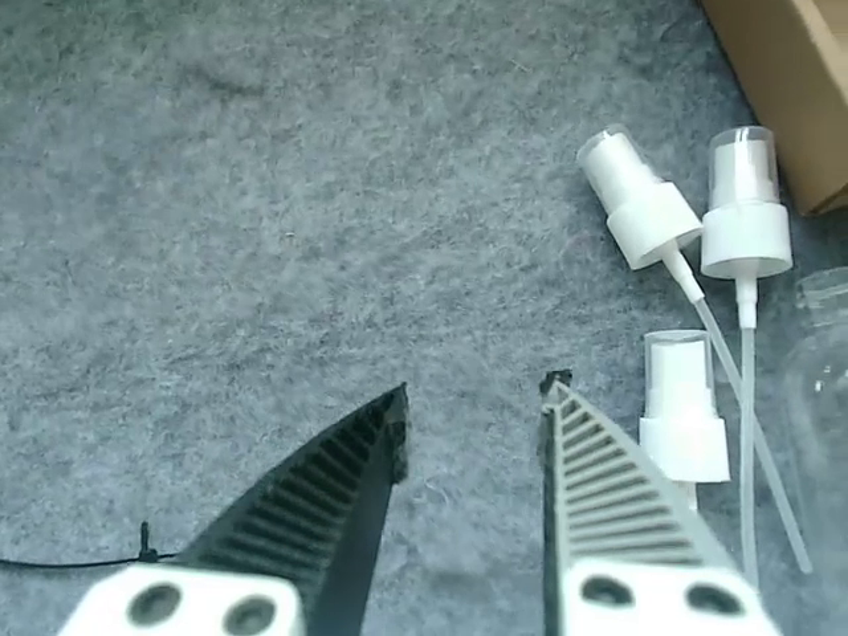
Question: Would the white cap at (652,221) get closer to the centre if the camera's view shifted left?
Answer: no

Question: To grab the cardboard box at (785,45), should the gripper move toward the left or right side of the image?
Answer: right

